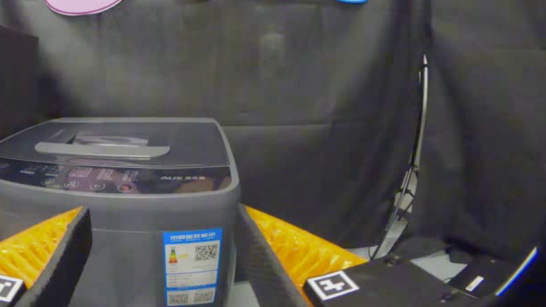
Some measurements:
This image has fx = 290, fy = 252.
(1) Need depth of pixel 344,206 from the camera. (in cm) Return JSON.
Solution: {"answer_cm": 97.0}
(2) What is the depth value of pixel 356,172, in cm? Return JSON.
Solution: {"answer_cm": 93.6}
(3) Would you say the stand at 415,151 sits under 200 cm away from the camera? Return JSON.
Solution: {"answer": true}
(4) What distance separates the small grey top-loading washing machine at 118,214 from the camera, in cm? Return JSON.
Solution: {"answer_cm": 24.3}
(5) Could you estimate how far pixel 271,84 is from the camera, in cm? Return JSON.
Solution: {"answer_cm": 75.3}
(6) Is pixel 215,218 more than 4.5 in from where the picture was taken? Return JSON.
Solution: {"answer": true}
